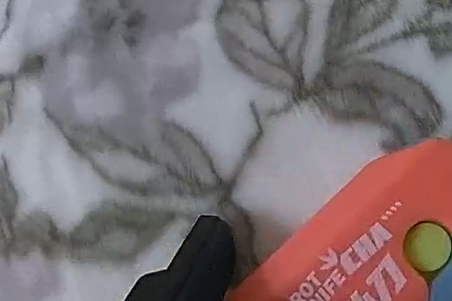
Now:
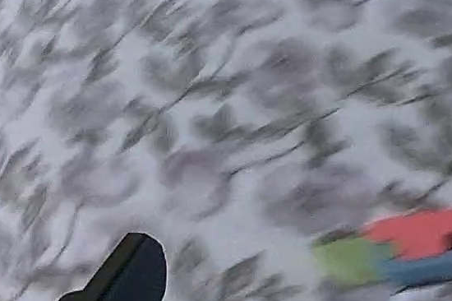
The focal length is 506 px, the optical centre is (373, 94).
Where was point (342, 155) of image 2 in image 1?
out of view
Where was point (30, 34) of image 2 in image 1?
out of view
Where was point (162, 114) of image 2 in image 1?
out of view
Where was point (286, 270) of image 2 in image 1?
out of view
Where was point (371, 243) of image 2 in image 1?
out of view
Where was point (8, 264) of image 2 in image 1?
out of view
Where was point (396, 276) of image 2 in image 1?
out of view
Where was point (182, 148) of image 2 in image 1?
out of view
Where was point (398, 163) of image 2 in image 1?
out of view
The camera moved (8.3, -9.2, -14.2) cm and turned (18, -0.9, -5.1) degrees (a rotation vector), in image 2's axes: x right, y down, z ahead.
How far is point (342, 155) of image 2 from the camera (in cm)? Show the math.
In image 1: out of view, so can't triangulate
Estimated depth ≈ 35.0 cm
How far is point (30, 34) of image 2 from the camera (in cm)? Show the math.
In image 1: out of view, so can't triangulate
Estimated depth ≈ 42.5 cm
